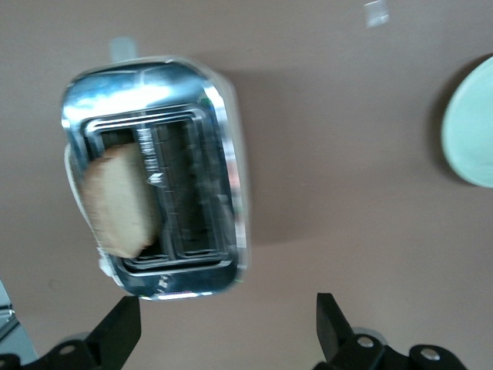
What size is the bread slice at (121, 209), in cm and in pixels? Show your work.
Actual span ≈ 10.3 cm
Edges: (104, 153), (136, 256)
Span in the image = √((136 − 104)² + (256 − 153)²) = 108 px
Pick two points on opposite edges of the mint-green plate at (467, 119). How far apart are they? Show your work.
Actual span ≈ 15.1 cm
Edges: (467, 77), (467, 180)
Span in the image = 180 − 77 = 103 px
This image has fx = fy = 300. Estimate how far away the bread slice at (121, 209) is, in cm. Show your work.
Distance = focal length × actual span / span in the image = 300 × 10.3 / 108 = 28.6 cm
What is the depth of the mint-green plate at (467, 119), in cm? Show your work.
Distance = focal length × actual span / span in the image = 300 × 15.1 / 103 = 44.0 cm
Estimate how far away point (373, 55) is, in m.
0.417
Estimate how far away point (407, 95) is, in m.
0.433
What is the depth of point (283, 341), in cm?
58.2
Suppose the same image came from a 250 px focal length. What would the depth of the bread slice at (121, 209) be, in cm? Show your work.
Distance = focal length × actual span / span in the image = 250 × 10.3 / 108 = 23.8 cm
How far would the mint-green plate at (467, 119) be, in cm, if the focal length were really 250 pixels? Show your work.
Distance = focal length × actual span / span in the image = 250 × 15.1 / 103 = 36.7 cm
